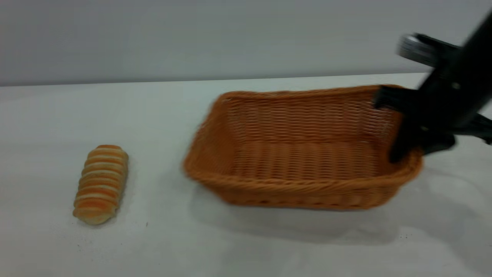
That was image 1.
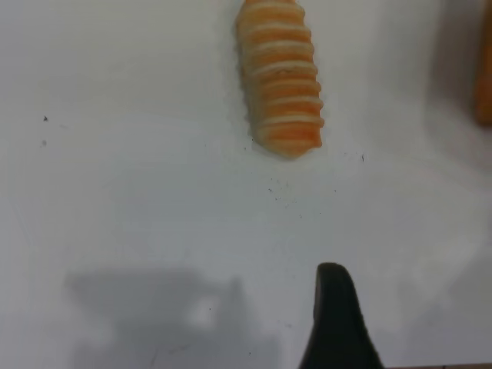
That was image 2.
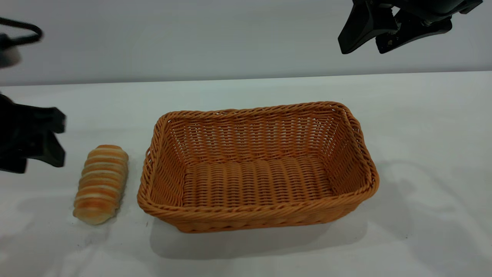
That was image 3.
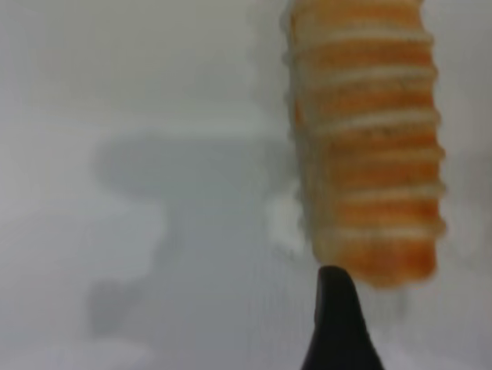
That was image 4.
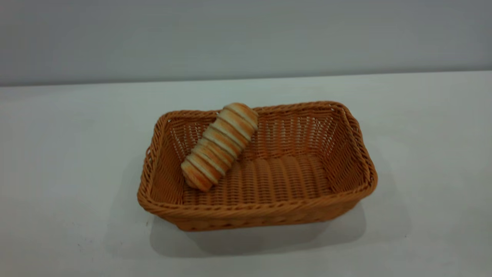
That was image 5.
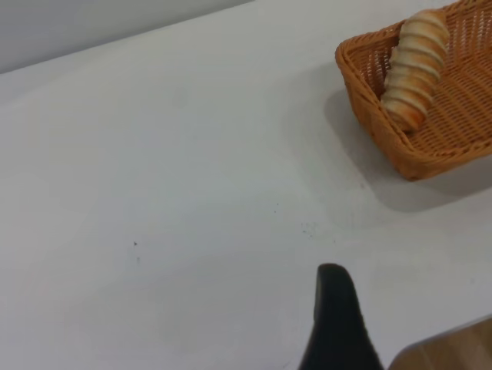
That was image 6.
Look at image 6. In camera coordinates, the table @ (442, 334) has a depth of forty-six centimetres.
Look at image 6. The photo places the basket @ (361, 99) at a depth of fifty-one centimetres.
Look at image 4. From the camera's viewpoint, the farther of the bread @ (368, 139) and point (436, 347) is point (436, 347).
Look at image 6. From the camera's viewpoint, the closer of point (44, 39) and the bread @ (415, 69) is the bread @ (415, 69).
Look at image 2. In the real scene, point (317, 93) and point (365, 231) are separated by thirteen centimetres, point to point.
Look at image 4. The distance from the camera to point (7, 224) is twenty-three centimetres.
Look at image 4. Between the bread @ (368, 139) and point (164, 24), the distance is twelve centimetres.
